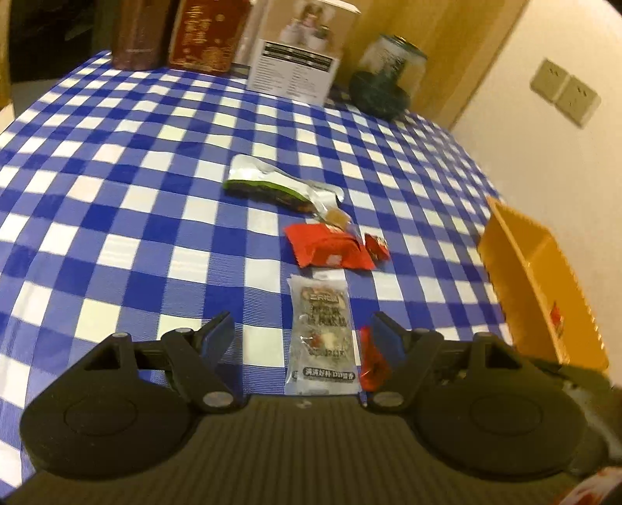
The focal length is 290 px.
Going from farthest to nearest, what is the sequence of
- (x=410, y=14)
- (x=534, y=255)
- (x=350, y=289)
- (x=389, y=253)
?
(x=410, y=14) → (x=534, y=255) → (x=389, y=253) → (x=350, y=289)

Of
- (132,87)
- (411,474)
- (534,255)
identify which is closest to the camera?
(411,474)

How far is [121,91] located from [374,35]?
48.0 centimetres

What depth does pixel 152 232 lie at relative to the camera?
200mm

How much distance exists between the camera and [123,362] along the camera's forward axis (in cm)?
6.7

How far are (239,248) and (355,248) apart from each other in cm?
9.1

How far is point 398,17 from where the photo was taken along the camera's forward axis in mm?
432

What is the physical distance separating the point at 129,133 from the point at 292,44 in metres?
0.272

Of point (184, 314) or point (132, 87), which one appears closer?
point (184, 314)

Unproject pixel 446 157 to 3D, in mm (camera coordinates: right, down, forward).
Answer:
(294, -179, 519)

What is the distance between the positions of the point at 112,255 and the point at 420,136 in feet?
1.867

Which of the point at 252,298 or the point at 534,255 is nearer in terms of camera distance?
the point at 252,298

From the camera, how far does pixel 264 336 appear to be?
0.597ft

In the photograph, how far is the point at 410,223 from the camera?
12.53 inches

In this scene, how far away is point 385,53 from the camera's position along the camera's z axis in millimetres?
414

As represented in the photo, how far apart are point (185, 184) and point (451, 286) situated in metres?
0.281

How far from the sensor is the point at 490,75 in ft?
1.702

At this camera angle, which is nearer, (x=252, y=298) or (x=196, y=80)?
(x=252, y=298)

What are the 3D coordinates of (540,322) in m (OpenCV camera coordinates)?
(0.236, 0.077, 0.208)

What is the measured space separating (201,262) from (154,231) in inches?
1.82

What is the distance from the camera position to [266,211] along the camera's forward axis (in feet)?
0.838

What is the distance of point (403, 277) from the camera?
0.258 metres

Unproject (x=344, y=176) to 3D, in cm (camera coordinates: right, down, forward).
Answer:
(5.0, -8.2, 33.4)
